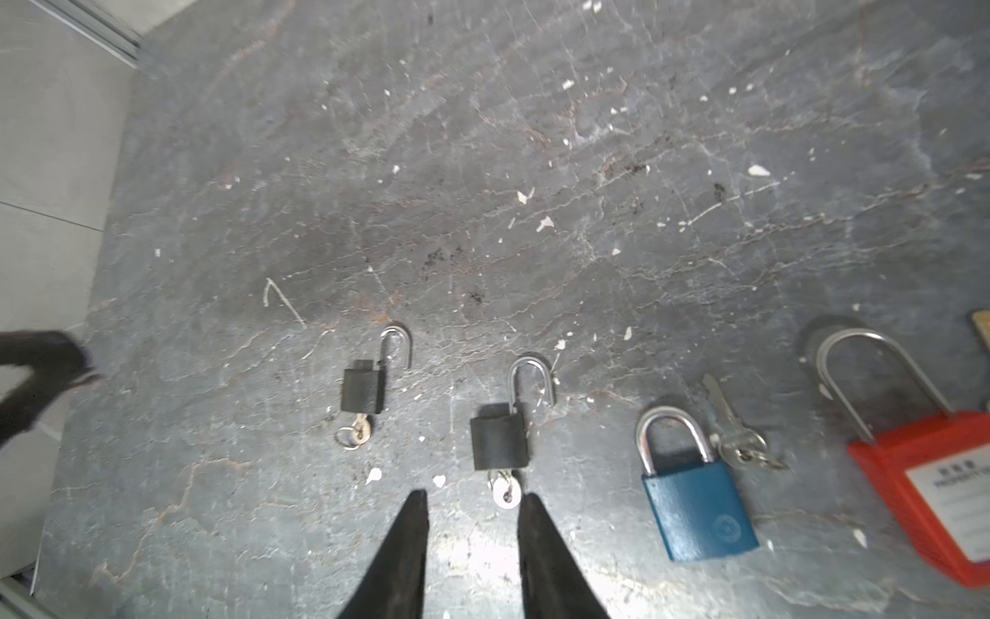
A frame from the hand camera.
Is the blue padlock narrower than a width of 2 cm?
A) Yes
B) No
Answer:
B)
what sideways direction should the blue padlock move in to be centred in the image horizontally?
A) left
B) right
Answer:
A)
